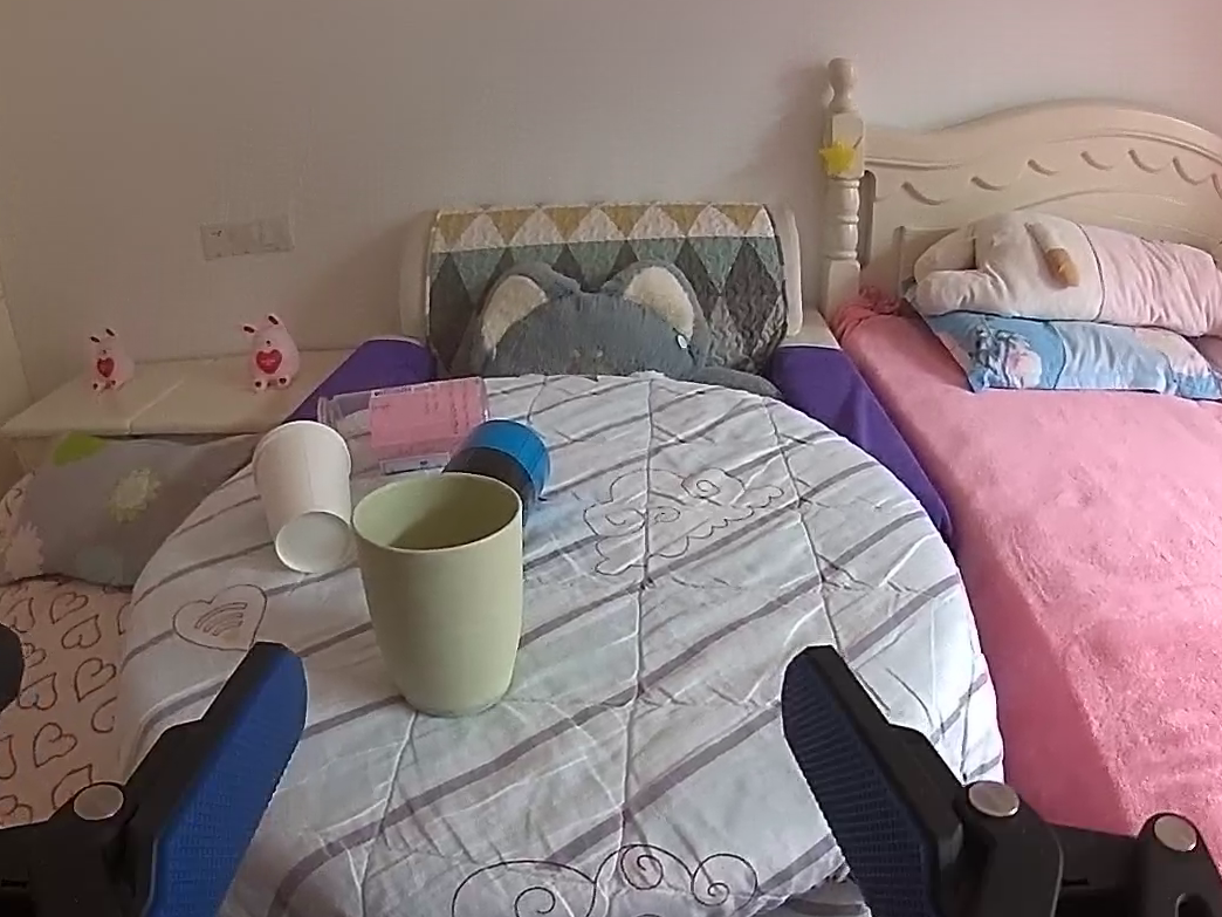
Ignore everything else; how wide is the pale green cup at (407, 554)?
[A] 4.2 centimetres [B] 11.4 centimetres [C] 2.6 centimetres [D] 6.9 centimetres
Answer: D
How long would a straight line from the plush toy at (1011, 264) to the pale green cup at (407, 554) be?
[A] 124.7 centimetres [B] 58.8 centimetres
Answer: A
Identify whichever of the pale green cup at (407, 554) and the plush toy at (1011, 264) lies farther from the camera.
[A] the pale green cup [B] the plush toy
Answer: B
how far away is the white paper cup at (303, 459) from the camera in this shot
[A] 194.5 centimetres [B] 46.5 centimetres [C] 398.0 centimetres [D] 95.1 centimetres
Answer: B
